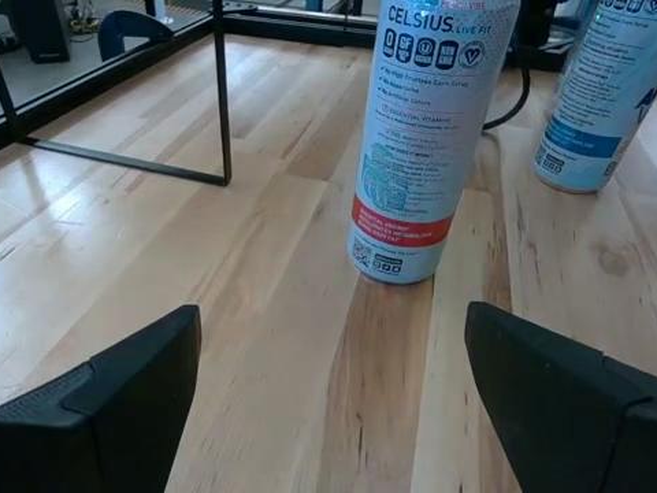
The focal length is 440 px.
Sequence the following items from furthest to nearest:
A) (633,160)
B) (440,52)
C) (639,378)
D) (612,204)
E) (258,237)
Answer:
1. (633,160)
2. (612,204)
3. (258,237)
4. (440,52)
5. (639,378)

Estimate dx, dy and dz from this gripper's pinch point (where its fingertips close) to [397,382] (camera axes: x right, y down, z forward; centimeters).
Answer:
(3.2, 4.5, 10.5)

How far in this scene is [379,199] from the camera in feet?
0.773

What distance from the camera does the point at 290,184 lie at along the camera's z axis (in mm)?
345

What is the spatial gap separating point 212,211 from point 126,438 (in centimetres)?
25.5

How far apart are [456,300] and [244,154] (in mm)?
216

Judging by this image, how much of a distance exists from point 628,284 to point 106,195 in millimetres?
355

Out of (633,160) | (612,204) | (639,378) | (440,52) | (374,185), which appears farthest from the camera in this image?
(633,160)

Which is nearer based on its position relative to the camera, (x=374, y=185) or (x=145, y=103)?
(x=374, y=185)

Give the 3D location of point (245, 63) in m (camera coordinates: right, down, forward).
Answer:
(-0.106, -0.232, 0.556)

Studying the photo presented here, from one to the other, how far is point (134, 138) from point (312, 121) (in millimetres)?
169

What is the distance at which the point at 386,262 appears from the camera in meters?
0.256

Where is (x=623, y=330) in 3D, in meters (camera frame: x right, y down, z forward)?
(0.161, 0.046, 0.255)

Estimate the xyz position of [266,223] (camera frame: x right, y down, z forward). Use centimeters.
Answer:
(-4.4, -1.6, 30.4)

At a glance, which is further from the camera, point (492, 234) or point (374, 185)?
point (492, 234)

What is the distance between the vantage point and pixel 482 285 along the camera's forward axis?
0.273m

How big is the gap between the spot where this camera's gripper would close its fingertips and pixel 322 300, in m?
0.143

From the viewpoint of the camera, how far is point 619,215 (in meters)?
0.346

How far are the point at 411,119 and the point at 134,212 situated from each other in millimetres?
202

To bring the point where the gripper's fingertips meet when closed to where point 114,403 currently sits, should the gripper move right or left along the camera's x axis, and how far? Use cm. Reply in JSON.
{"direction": "left", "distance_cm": 3.2}

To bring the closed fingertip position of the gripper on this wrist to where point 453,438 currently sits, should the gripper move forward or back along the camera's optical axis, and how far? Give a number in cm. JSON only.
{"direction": "forward", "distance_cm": 8.6}

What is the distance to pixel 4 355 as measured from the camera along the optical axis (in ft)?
0.670

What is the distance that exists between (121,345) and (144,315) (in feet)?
0.546

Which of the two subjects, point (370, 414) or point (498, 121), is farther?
point (498, 121)

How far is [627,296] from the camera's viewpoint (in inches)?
10.91

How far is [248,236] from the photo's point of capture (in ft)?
0.956

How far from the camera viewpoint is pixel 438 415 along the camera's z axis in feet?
0.669
